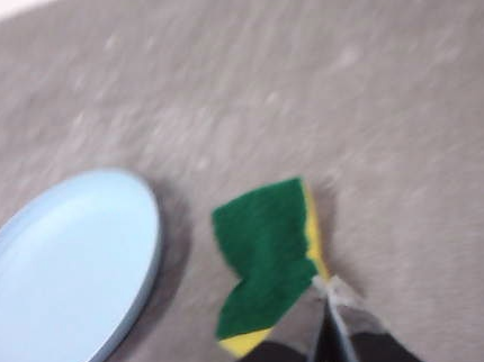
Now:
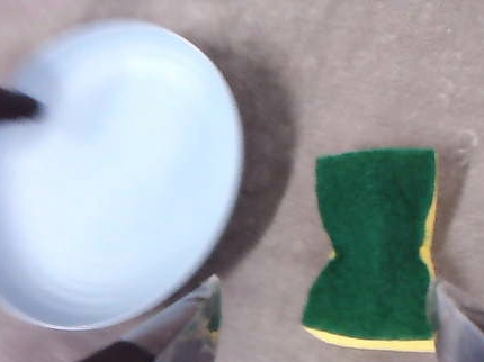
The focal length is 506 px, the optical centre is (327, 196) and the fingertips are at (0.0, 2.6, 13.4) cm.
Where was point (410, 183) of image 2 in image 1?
[287, 205]
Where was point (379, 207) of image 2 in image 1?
[265, 226]
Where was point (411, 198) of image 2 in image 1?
[290, 215]
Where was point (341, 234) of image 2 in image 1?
[242, 261]
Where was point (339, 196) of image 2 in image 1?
[233, 231]
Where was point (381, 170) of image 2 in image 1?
[261, 200]
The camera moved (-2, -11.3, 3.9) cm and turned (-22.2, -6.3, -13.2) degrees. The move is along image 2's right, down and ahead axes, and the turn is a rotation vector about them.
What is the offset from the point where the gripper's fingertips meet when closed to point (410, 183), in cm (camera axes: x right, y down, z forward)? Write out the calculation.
In image 1: (287, 205)
Lens distortion: small
Without the rotation = (287, 205) rotated by (22.2, 6.3, 13.2) degrees = (365, -2)
Parallax in y = -2 - 183 = -185 px
Pixels from centre = -2 - 196 = -198 px
Depth = (focal length × move down - pixels from centre × move ahead) / parallax = (506 × (-11.3) - (-198) × 3.9) / (-185) = (-5717.8 - (-772.2)) / (-185) = -4945.6 / (-185) = 26.7 cm
Right of the camera = (x - centre x) × depth / focal length = (410 - 327) × 26.7 / 506 = 4.4 cm
Down from the camera = (y - centre y) × depth / focal length = (183 - 196) × 26.7 / 506 = -0.7 cm
From the fingertips = (right, down, depth) - fingertips = (4.4, -0.7, 26.7) - (0.0, 2.6, 13.4) = (4.4, -3.3, 13.3) cm
Between the fingers? no
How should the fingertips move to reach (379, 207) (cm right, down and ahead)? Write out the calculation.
In image 1: (265, 226)
Lens distortion: small
Without the rotation = (265, 226) rotated by (22.2, 6.3, 13.2) degrees = (337, 16)
Parallax in y = 16 - 207 = -191 px
Pixels from centre = 16 - 196 = -180 px
Depth = (focal length × move down - pixels from centre × move ahead) / parallax = (506 × (-11.3) - (-180) × 3.9) / (-191) = (-5717.8 - (-702)) / (-191) = -5015.8 / (-191) = 26.3 cm
Right of the camera = (x - centre x) × depth / focal length = (379 - 327) × 26.3 / 506 = 2.7 cm
Down from the camera = (y - centre y) × depth / focal length = (207 - 196) × 26.3 / 506 = 0.6 cm
From the fingertips = (right, down, depth) - fingertips = (2.7, 0.6, 26.3) - (0.0, 2.6, 13.4) = (2.7, -2.0, 12.9) cm
Between the fingers? no
